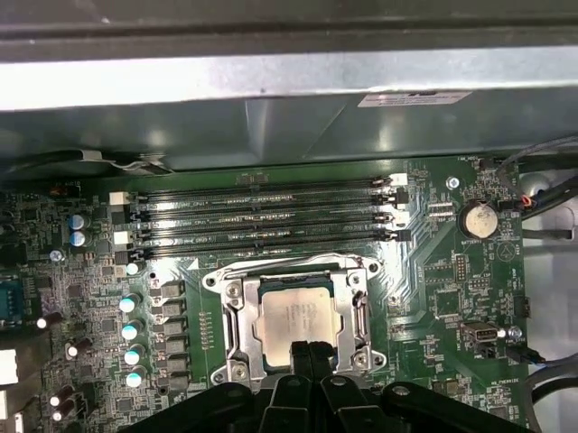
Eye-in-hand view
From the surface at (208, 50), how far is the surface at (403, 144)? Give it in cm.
13.9
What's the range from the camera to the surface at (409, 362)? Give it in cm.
21.4
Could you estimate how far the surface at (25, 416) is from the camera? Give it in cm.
18.5
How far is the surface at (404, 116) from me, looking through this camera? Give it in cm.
12.0
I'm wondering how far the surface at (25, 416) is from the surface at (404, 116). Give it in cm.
23.2
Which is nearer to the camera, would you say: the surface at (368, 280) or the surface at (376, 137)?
surface at (376, 137)
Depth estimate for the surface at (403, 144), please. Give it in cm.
17.5
